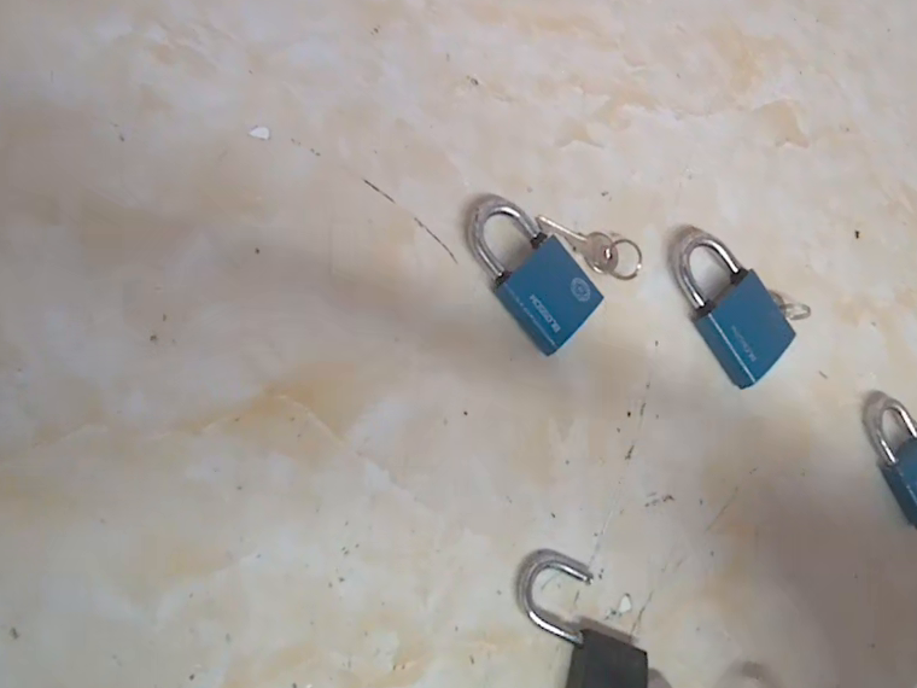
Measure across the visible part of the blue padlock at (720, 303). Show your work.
Physical span ≈ 6.9 cm
Edge pixels: (671, 254), (776, 359)
Apparent span = √((776 − 671)² + (359 − 254)²) = 148 px
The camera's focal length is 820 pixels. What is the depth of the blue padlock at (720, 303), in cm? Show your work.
Depth = focal length × physical span ÷ apparent span = 820 × 6.9 ÷ 148 = 38.2 cm
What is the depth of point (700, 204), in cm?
41.9
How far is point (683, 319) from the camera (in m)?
0.390
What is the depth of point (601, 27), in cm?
41.8
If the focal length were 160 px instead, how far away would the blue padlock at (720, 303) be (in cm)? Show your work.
Depth = focal length × physical span ÷ apparent span = 160 × 6.9 ÷ 148 = 7.5 cm
